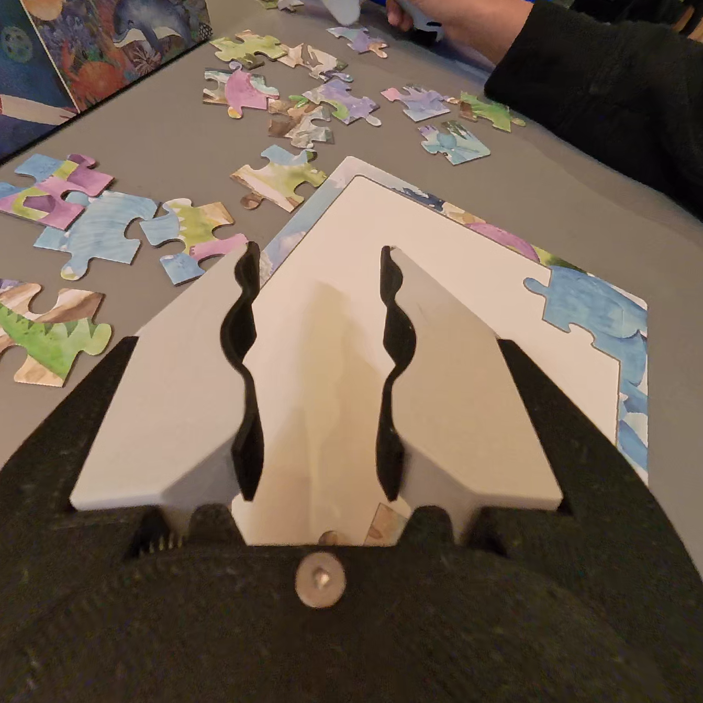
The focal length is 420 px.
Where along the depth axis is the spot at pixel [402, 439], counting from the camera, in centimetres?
Approx. 7.5 centimetres
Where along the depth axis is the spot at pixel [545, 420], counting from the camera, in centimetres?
Approx. 7.9 centimetres
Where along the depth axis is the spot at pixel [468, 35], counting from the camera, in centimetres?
Approx. 34.4 centimetres
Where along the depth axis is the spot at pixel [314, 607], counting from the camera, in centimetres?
Approx. 5.3 centimetres
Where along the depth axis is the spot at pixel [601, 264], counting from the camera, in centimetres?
Approx. 28.7 centimetres
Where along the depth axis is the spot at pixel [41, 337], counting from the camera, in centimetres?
Approx. 17.2 centimetres
